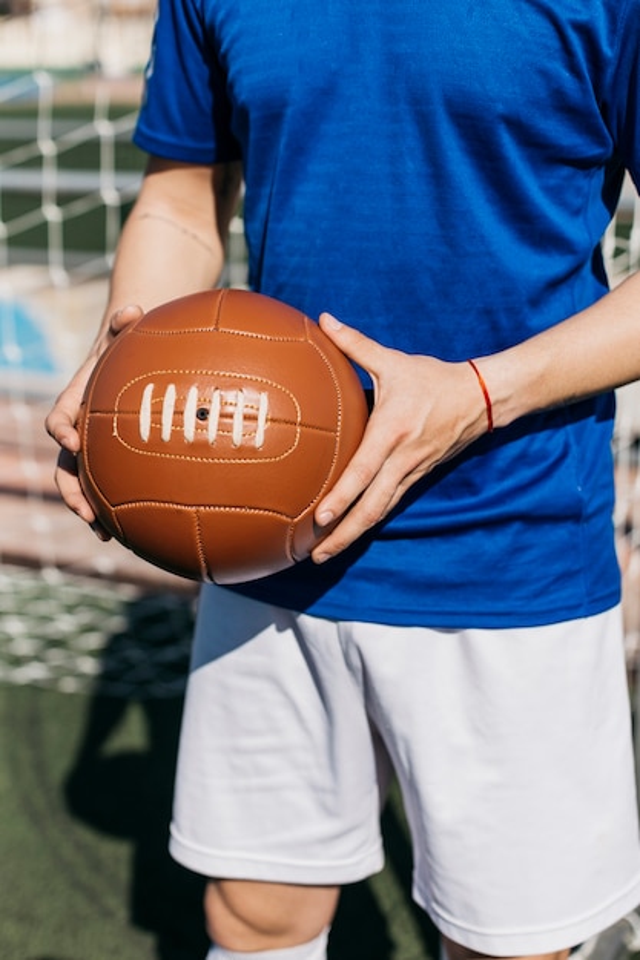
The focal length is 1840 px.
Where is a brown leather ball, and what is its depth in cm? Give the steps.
Location: (217, 434)
Opposite edges: (149, 560), (284, 305)
Span in pixels = √((284 - 149)² + (560 - 305)²) = 289 px
Physical span ≈ 22.0 cm
Depth = focal length · physical span / span in pixels = 1840 · 22.0 / 289 = 140.1 cm
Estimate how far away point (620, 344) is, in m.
1.436
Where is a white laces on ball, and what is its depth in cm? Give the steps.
Location: (207, 414)
Opposite edges: (140, 413), (266, 416)
Span in pixels = √((266 - 140)² + (416 - 413)²) = 126 px
Physical span ≈ 9.4 cm
Depth = focal length · physical span / span in pixels = 1840 · 9.4 / 126 = 137.3 cm
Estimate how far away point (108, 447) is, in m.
1.424
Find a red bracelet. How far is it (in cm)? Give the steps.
Location: (484, 394)
Opposite edges: (471, 361), (491, 433)
Span in pixels = √((491 - 471)² + (433 - 361)²) = 75 px
Physical span ≈ 5.7 cm
Depth = focal length · physical span / span in pixels = 1840 · 5.7 / 75 = 139.8 cm
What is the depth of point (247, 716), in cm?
164.9
